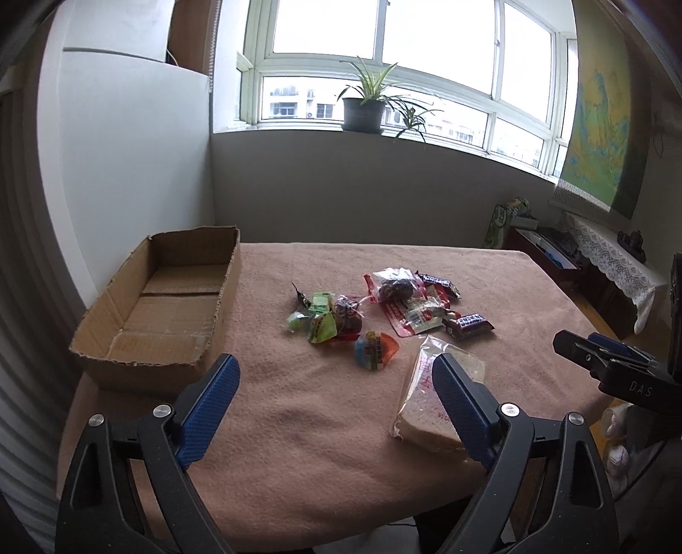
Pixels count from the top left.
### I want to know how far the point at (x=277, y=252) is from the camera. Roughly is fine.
442 mm.

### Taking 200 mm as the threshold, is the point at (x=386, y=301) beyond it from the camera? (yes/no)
Yes.

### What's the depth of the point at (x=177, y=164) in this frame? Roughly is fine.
498 mm.

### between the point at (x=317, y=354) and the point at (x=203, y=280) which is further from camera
The point at (x=203, y=280).

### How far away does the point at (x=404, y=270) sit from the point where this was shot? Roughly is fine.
368 mm.

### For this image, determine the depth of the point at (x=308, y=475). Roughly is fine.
166 mm.

